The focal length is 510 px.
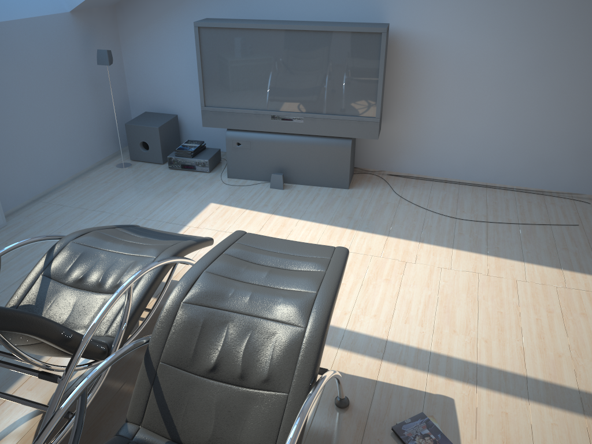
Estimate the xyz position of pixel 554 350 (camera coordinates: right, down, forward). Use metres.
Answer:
(1.46, 0.73, 2.90)

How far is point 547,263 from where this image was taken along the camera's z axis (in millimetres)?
3705

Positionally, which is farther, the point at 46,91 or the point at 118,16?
the point at 118,16

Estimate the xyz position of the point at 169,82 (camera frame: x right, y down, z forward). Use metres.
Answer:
(-1.36, -1.49, 5.48)

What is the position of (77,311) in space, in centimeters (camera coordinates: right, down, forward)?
(-109, 44, 255)

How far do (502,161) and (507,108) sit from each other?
0.49 metres

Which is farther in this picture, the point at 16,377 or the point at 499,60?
the point at 499,60

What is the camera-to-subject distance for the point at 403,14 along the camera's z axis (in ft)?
14.7

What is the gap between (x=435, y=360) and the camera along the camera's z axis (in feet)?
9.27

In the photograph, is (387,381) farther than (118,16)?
No

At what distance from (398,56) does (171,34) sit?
90.8 inches

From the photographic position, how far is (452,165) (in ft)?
16.2

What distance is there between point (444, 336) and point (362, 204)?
179 cm

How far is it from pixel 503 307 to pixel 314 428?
1539 millimetres

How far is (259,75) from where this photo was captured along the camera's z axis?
4609mm

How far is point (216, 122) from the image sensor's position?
490 centimetres

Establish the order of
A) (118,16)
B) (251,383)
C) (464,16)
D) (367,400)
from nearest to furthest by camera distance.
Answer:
1. (251,383)
2. (367,400)
3. (464,16)
4. (118,16)

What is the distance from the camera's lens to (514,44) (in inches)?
170

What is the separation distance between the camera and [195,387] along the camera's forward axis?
2.03 metres

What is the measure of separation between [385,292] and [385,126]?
2.12m

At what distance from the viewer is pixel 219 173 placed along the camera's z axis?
17.1 feet

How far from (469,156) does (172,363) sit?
370cm

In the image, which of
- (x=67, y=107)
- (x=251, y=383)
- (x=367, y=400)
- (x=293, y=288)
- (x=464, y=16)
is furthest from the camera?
(x=67, y=107)
